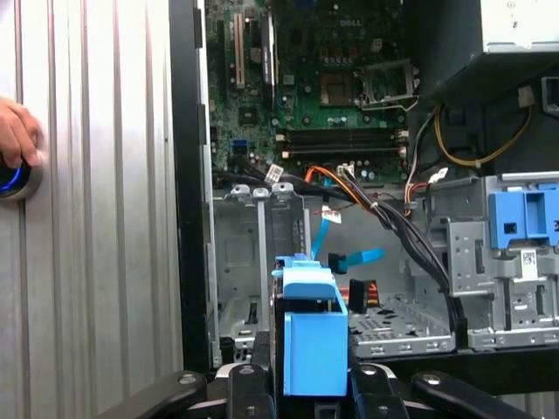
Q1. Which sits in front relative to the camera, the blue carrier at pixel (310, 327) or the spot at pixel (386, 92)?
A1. The blue carrier at pixel (310, 327), it seems.

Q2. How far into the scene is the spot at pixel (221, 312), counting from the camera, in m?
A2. About 0.358 m.

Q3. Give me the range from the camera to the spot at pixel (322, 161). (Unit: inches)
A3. About 16.3 in.

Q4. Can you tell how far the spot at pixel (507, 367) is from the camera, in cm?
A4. Roughly 26.9 cm from the viewpoint.

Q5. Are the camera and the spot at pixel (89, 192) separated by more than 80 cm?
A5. No

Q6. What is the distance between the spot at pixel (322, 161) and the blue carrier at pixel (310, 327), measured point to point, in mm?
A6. I'd say 325 mm.

